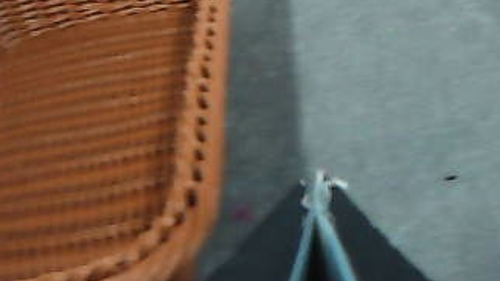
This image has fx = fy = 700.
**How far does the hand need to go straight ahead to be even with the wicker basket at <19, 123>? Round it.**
22 centimeters.

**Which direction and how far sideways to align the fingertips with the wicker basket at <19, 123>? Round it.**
16 centimeters left.

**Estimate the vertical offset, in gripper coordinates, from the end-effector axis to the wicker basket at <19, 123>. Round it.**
9 centimeters down.

